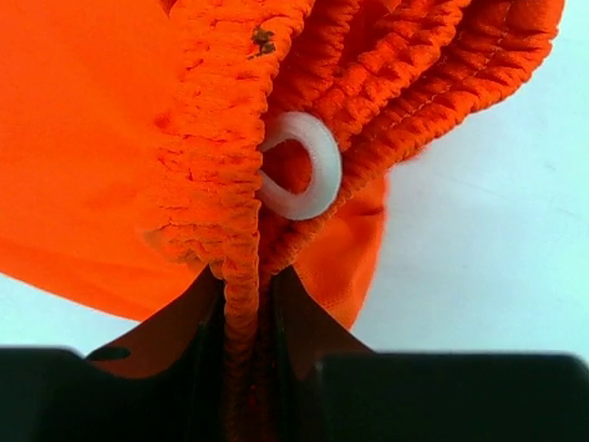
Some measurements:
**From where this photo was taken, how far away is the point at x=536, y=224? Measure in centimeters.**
31.1 centimeters

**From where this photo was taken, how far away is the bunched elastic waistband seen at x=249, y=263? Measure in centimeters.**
10.4 centimeters

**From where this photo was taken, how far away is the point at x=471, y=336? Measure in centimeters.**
33.8 centimeters

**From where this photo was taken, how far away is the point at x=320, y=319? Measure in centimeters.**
9.4 centimeters

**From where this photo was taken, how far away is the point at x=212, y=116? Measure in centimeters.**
10.0 centimeters

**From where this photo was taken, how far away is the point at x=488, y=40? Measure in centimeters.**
13.1 centimeters

